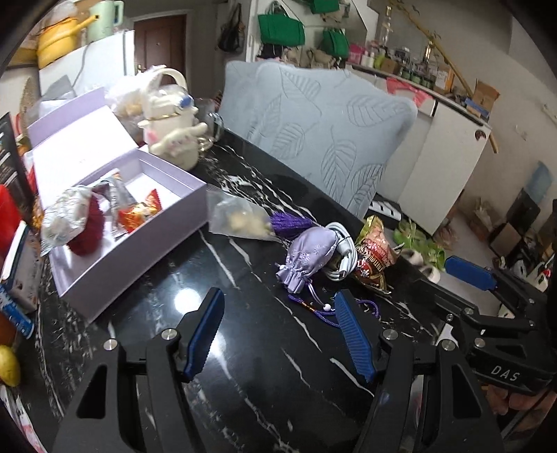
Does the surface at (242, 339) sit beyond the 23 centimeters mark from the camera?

no

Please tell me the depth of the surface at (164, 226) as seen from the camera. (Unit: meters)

The depth is 0.220 meters.

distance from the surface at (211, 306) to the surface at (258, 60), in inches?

Close to 82.5 inches.

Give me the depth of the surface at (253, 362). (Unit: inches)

Somewhere near 6.7 inches.

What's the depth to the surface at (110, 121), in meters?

Its depth is about 0.310 meters.

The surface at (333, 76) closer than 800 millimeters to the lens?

yes

